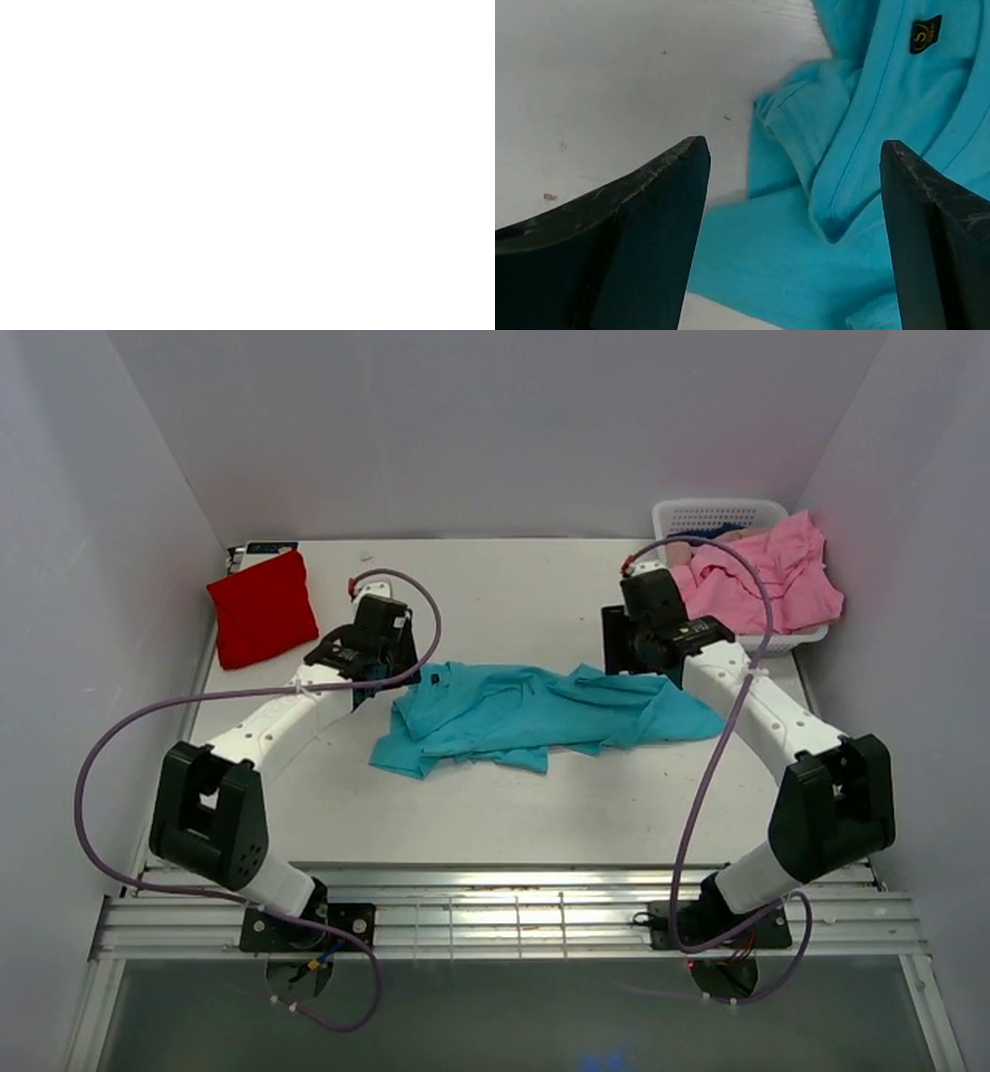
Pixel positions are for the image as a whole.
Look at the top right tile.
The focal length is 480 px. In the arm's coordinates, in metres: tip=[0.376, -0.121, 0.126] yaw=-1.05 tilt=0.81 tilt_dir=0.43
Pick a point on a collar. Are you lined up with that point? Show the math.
Collar: at (795, 166)
Spot straight below the gripper: (784, 120)
Gap right in the picture ≈ 0.006 m
Gap up in the picture ≈ -0.024 m
Picture right, in the arm's axes = (cos(yaw), sin(yaw)) = (cos(-1.05), sin(-1.05)) = (0.498, -0.867)
Picture up, in the arm's axes = (-sin(yaw), cos(yaw)) = (0.867, 0.498)
Move = gap right × picture right + gap up × picture up = 0.006 × (0.498, -0.867) + (-0.024) × (0.867, 0.498) = (-0.018, -0.017) m
Target = tip + move = (0.376, -0.121) + (-0.018, -0.017) = (0.358, -0.138) m
Length of the move = √((-0.018)² + (-0.017)²) = 0.025 m
Lined up (within 0.02 m)? 0.025 ≥ 0.02, so no
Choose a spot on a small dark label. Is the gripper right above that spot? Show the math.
Small dark label: at (924, 34)
Spot straight below the gripper: (784, 120)
Gap right in the picture ≈ 0.067 m
Gap up in the picture ≈ 0.040 m
Picture right, in the arm's axes = (cos(yaw), sin(yaw)) = (cos(-1.05), sin(-1.05)) = (0.498, -0.867)
Picture up, in the arm's axes = (-sin(yaw), cos(yaw)) = (0.867, 0.498)
Move = gap right × picture right + gap up × picture up = 0.067 × (0.498, -0.867) + 0.040 × (0.867, 0.498) = (0.068, -0.038) m
Target = tip + move = (0.376, -0.121) + (0.068, -0.038) = (0.444, -0.159) m
Length of the move = √(0.068² + (-0.038)²) = 0.078 m
Lined up (within 0.02 m)? 0.078 ≥ 0.02, so no
